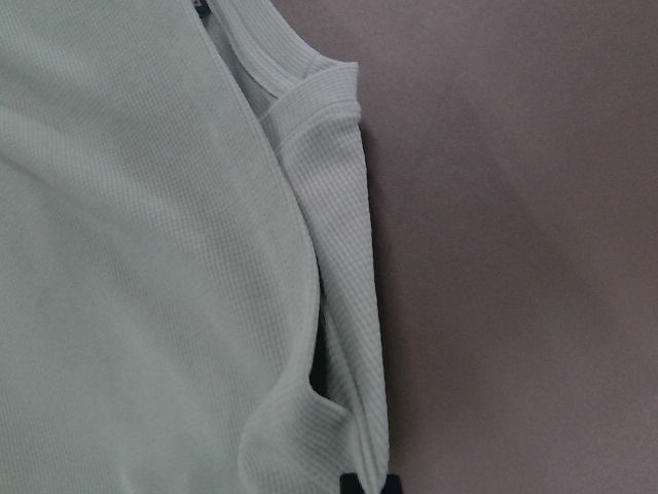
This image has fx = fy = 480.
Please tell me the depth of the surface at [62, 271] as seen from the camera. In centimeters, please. Maybe 24.7 centimeters.
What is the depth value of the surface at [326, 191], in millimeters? I'd say 201 millimeters.
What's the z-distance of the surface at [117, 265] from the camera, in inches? Roughly 9.3 inches.
